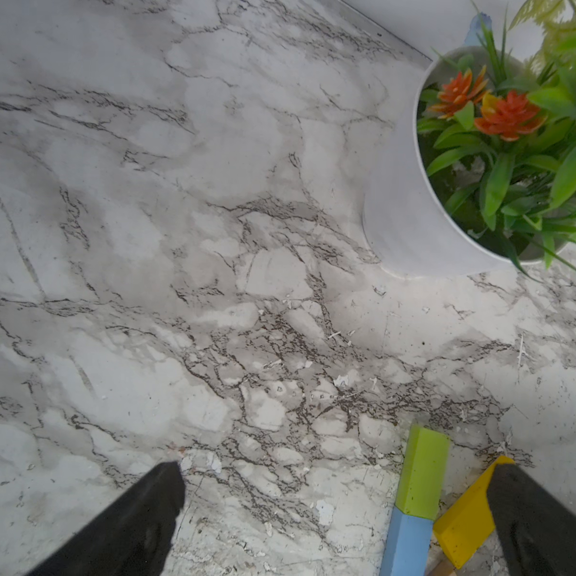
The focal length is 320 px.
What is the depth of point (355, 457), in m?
0.255
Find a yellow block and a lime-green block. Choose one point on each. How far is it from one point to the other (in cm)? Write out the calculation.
Yellow block: at (464, 526), depth ~ 26.0 cm
Lime-green block: at (426, 450), depth ~ 25.9 cm
Gap in the image plane ~ 6.6 cm
Depth gap = 26.0 - 25.9 = 0.1 cm
Distance = sqrt(gap in the image plane**2 + depth gap**2) = sqrt(6.6**2 + 0.1**2) = 6.6 cm
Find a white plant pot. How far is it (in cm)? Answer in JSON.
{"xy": [420, 245], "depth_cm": 20.6}
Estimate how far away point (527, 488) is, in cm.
7.8
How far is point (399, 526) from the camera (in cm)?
24.6
